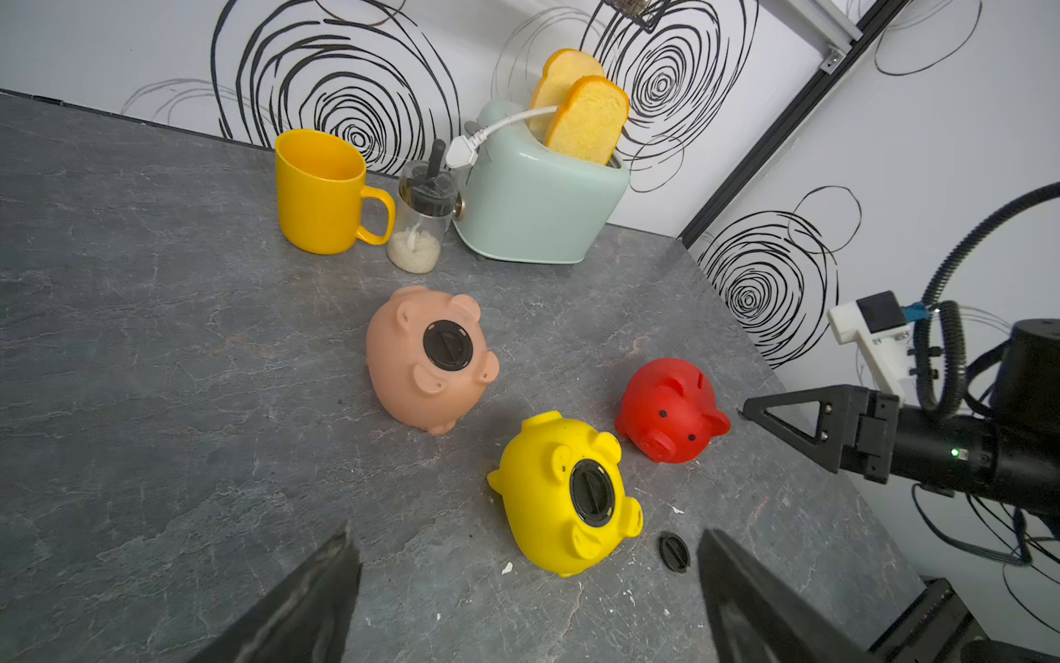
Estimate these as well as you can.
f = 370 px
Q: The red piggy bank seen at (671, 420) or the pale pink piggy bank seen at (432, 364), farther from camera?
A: the red piggy bank
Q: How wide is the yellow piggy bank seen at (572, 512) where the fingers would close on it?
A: 9.7cm
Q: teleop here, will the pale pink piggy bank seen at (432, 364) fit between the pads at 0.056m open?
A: no
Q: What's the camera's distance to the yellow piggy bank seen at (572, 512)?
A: 26.9cm
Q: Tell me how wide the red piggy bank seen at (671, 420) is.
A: 10.5cm
